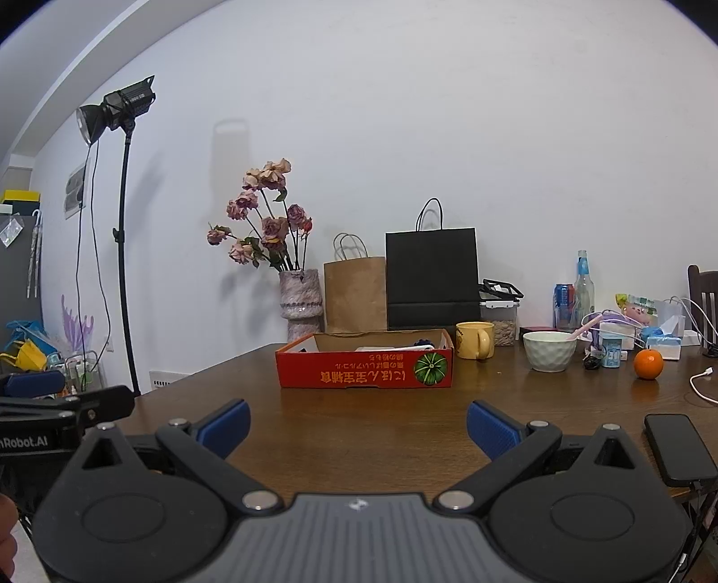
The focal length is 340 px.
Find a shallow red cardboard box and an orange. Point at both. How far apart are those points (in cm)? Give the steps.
Shallow red cardboard box: pixel (317, 361), depth ≈ 60.7 cm
Orange: pixel (646, 359), depth ≈ 45.1 cm
Offset across the image ≈ 61.4 cm
Depth offset = 60.7 - 45.1 = 15.6 cm
Distance = √(offset across the image² + depth offset²) = √(61.4² + 15.6²) = 63.4 cm
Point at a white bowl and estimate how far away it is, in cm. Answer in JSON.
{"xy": [549, 353], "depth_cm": 57.5}
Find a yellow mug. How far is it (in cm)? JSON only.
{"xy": [475, 337], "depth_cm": 74.5}
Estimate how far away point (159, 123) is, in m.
1.230
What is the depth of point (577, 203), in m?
0.831
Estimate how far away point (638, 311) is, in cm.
74.8
